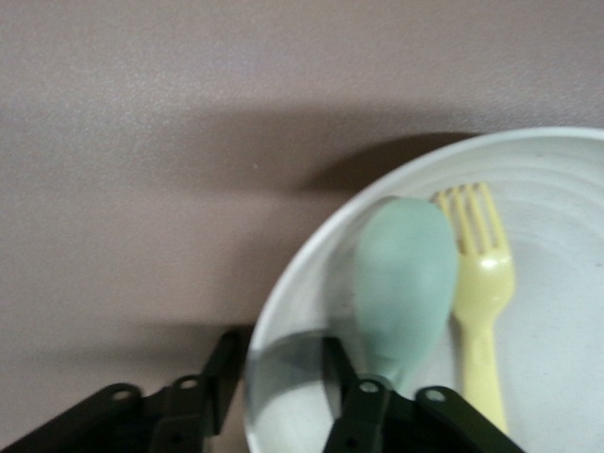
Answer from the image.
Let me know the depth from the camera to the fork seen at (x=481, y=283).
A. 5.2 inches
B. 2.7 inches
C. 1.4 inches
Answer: A. 5.2 inches
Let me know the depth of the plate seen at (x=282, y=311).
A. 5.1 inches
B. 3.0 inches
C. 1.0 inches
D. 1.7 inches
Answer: A. 5.1 inches
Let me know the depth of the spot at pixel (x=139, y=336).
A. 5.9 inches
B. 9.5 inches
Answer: A. 5.9 inches
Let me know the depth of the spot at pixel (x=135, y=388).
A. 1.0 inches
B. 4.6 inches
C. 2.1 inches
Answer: B. 4.6 inches
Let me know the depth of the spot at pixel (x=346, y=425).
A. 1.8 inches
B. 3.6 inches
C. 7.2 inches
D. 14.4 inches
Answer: B. 3.6 inches
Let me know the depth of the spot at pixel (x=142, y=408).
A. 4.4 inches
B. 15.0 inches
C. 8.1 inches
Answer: A. 4.4 inches
